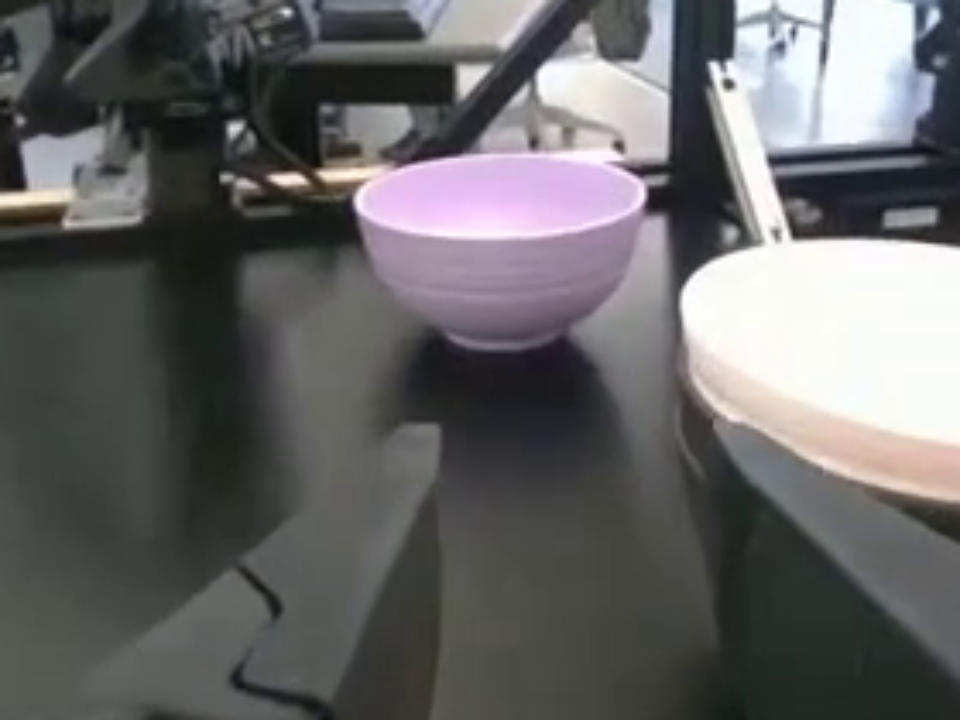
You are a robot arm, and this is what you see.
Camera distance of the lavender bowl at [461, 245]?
Close to 51.3 cm.
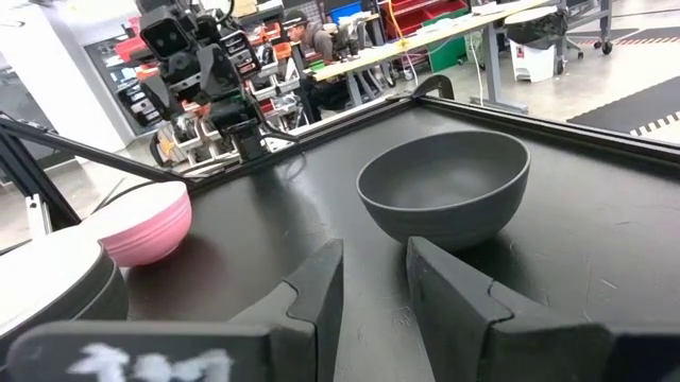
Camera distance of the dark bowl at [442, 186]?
Close to 36.6 cm.
